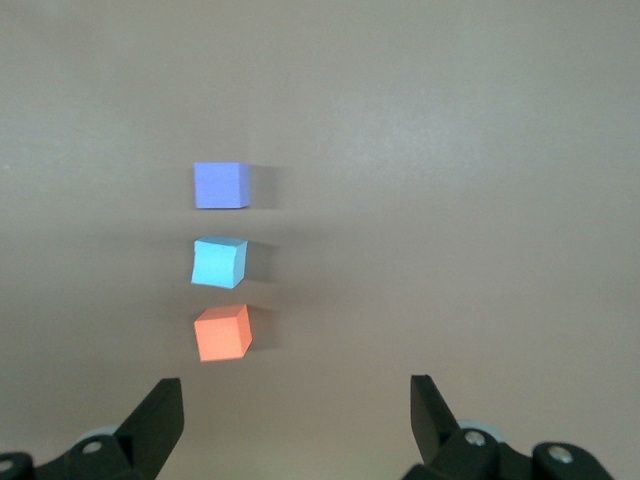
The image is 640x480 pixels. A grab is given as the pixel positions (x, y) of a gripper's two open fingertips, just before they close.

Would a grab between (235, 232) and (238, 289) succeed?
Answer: Yes

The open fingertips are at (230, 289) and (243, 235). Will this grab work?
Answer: Yes

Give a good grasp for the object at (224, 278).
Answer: [[190, 249], [252, 257]]

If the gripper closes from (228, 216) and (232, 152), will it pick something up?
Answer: Yes

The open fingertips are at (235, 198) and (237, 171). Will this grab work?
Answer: No

